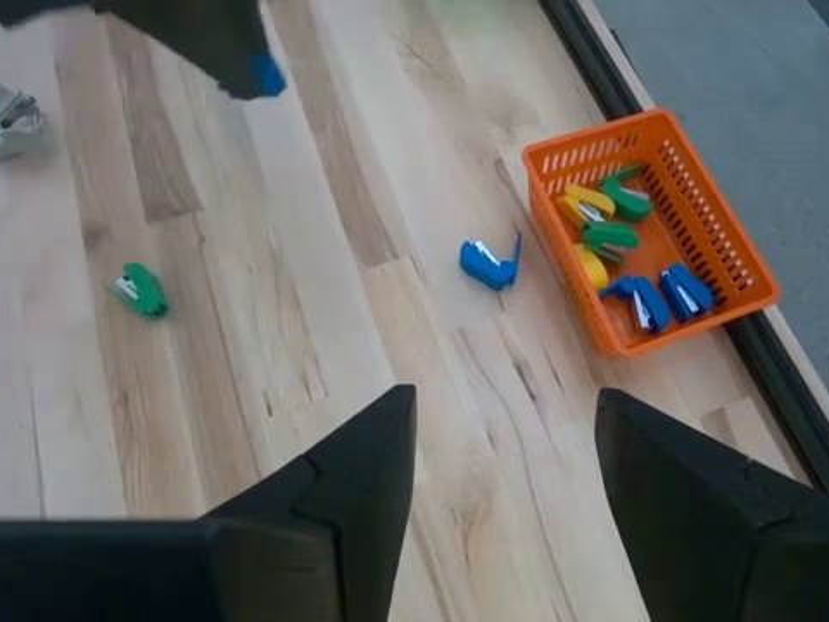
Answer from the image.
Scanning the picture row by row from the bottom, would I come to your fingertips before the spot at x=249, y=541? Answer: No.
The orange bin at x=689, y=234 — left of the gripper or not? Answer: No.
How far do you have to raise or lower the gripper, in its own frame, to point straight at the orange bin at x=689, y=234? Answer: Down by 1.2 in.
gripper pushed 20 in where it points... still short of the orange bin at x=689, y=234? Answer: No.
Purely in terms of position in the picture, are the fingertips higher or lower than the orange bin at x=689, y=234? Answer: Lower.
